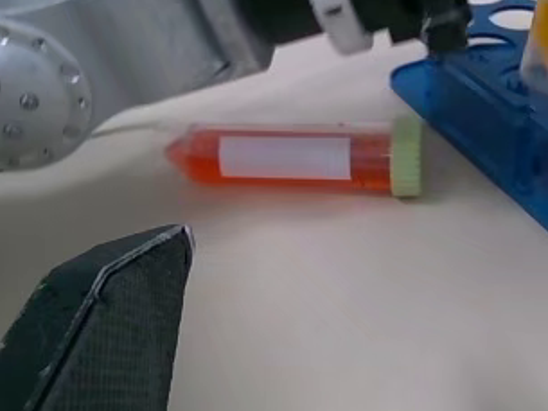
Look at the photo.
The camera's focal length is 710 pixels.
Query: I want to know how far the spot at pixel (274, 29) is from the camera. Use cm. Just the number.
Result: 23.1
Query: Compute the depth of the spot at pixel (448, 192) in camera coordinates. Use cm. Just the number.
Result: 28.8
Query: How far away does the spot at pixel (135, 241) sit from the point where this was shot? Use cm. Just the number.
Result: 9.2
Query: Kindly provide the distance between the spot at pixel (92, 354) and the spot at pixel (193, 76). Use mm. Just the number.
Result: 172
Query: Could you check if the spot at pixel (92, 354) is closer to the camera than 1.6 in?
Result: no
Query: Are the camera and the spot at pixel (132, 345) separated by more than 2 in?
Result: yes
